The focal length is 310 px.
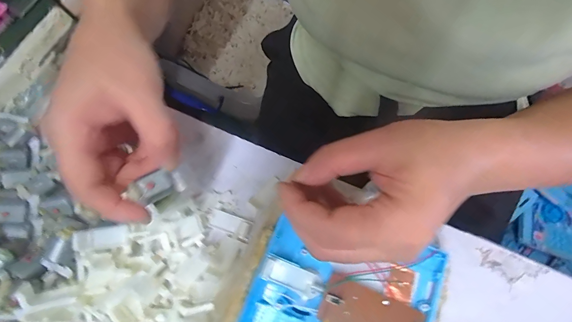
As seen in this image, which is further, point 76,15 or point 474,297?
point 76,15

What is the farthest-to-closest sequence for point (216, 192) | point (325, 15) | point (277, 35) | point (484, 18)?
point (277, 35)
point (216, 192)
point (325, 15)
point (484, 18)

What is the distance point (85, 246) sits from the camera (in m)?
0.264

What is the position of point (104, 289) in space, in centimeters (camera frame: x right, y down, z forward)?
(-15.2, 10.7, 26.1)

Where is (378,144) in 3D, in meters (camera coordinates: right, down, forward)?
(0.053, -0.009, 0.179)

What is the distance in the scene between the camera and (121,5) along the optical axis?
21.0 centimetres

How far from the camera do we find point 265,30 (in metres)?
1.006

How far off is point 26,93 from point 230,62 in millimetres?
657

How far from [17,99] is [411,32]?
1.320ft

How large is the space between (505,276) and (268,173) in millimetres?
234

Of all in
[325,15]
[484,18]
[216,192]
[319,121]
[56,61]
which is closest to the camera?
[484,18]

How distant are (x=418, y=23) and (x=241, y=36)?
0.858 meters

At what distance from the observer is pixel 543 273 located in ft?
0.910

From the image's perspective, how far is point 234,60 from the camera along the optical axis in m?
0.954

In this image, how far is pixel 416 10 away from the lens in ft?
0.689

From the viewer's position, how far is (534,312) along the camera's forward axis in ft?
0.882

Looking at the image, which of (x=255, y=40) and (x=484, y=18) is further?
(x=255, y=40)

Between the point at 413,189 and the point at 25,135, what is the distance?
0.349 metres

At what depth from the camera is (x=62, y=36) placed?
36.6 cm

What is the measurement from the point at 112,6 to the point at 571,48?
11.48 inches

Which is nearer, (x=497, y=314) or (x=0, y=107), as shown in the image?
(x=497, y=314)

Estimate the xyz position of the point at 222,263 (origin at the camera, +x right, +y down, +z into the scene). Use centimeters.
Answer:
(-5.7, 9.2, 28.1)

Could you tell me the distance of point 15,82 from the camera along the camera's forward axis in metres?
0.346
